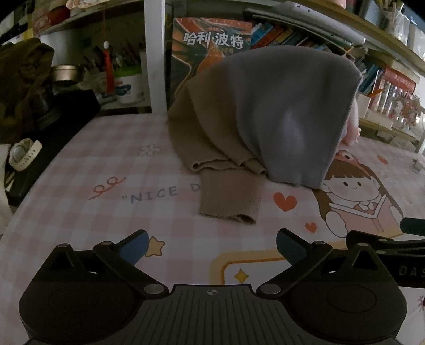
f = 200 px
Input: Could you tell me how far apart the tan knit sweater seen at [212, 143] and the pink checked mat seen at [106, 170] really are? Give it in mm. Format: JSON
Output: {"value_mm": 181}
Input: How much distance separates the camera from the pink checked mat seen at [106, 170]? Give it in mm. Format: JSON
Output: {"value_mm": 288}
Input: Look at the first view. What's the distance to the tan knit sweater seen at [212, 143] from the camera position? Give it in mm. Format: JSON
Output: {"value_mm": 320}
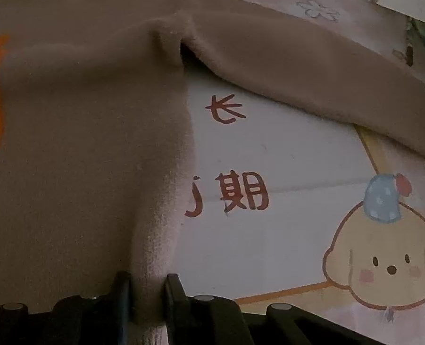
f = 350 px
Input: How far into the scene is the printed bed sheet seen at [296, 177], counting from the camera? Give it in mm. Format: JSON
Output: {"value_mm": 206}
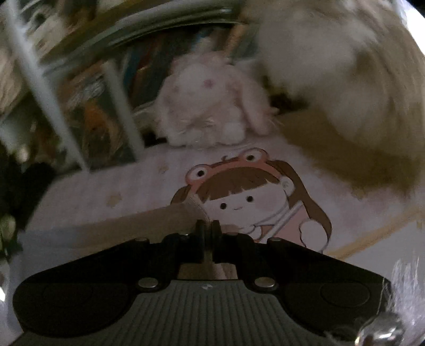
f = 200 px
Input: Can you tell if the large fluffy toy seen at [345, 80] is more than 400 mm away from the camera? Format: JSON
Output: {"value": false}
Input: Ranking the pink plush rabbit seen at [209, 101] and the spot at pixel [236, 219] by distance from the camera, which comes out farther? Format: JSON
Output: {"value": "pink plush rabbit seen at [209, 101]"}
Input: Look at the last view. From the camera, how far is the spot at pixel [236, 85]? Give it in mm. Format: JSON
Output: {"value_mm": 302}
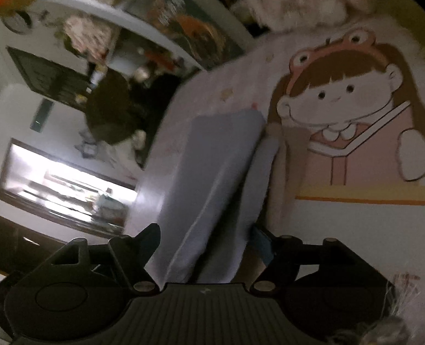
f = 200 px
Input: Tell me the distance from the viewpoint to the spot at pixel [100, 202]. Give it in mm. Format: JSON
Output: {"value_mm": 3036}
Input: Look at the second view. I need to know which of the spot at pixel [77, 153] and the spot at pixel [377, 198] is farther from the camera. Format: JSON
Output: {"value": "spot at pixel [377, 198]"}
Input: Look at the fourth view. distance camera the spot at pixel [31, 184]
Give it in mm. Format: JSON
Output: {"value_mm": 2255}
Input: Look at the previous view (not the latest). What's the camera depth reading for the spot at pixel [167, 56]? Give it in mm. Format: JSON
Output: {"value_mm": 399}
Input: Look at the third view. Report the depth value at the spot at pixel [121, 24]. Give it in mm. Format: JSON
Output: {"value_mm": 257}
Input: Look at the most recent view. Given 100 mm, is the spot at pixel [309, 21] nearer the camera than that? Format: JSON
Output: {"value": false}
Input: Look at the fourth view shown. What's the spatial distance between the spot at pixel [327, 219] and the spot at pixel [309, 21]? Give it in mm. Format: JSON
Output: {"value_mm": 279}
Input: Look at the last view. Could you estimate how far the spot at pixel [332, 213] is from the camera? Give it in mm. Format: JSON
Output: {"value_mm": 150}
